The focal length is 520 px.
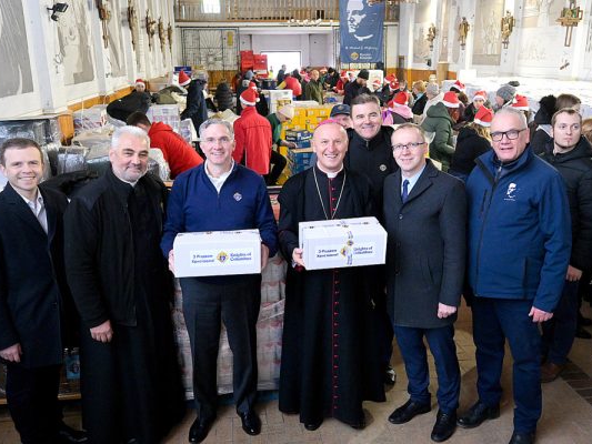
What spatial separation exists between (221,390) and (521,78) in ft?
43.0

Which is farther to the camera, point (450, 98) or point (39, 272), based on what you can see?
point (450, 98)

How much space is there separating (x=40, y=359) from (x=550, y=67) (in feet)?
42.4

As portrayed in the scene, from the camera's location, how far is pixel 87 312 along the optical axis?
2.62 meters

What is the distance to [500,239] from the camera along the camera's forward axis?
2.70 m

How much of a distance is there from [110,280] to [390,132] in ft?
6.65

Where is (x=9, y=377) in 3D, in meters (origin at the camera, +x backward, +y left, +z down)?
(-2.75, 1.54, 0.84)

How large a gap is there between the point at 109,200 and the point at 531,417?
102 inches

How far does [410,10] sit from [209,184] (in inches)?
921

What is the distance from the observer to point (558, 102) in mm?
4819

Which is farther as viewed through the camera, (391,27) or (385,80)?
(391,27)

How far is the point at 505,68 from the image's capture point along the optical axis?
15.0 m

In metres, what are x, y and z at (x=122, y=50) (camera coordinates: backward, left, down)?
(-11.96, 4.04, -4.00)

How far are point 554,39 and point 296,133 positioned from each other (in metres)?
8.88

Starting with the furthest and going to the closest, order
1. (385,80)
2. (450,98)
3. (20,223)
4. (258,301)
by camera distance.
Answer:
(385,80), (450,98), (258,301), (20,223)

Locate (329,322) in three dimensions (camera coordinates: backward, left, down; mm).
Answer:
(-3002, -193, 583)

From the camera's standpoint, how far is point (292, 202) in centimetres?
294

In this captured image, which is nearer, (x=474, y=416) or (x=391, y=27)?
(x=474, y=416)

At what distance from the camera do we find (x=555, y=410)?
3377mm

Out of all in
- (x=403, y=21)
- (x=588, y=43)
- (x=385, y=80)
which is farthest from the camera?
(x=403, y=21)

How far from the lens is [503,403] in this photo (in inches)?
135

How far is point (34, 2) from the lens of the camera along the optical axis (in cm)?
621

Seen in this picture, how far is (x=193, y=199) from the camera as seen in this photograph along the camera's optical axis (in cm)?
283
